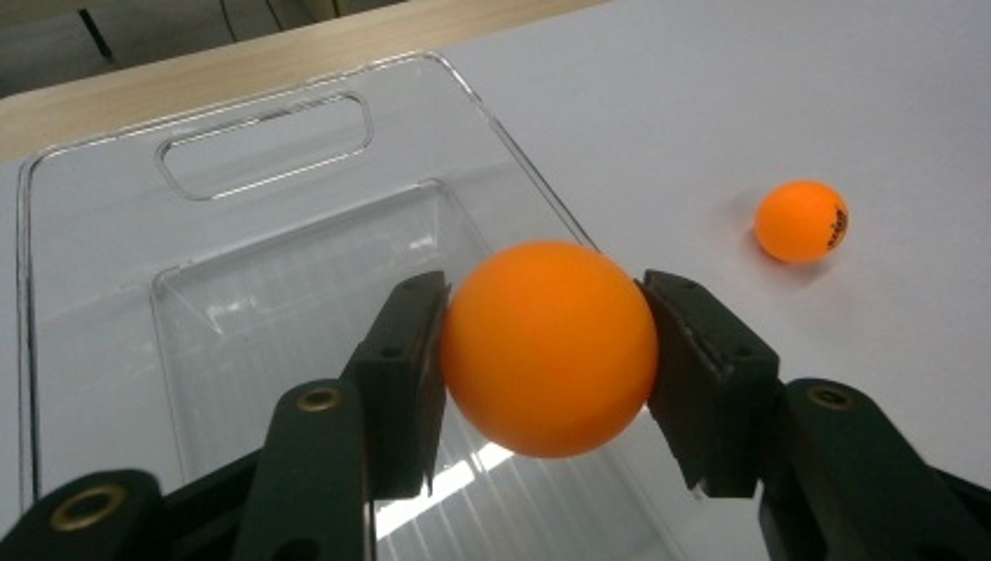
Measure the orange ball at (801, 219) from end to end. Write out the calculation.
Physical size ≈ 3.7 cm
Edge pixels: (801, 181), (801, 260)
Size in pixels = 260 - 181 = 79 px
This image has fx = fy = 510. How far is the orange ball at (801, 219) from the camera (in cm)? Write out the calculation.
Distance from the camera = focal length · physical size / size in pixels = 510 · 3.7 / 79 = 23.9 cm
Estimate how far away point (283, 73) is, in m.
0.363
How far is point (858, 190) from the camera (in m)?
0.290
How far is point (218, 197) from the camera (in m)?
0.269
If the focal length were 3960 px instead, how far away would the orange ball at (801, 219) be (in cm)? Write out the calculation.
Distance from the camera = focal length · physical size / size in pixels = 3960 · 3.7 / 79 = 185.5 cm
